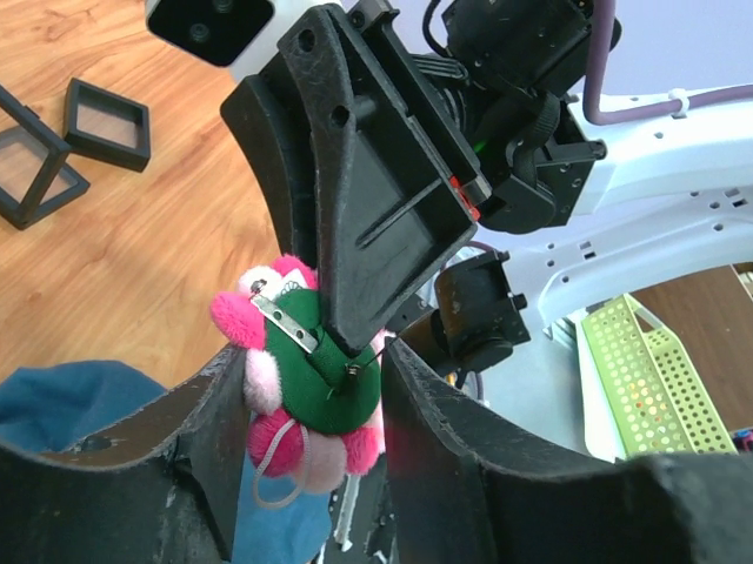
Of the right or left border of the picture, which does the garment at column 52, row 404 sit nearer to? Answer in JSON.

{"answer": "left"}

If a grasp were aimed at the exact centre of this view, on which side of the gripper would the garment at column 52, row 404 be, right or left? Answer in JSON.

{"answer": "left"}

